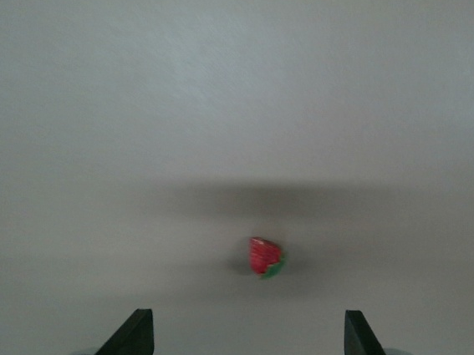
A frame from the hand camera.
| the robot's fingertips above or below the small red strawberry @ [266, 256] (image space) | below |
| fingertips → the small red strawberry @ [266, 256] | 11 centimetres |
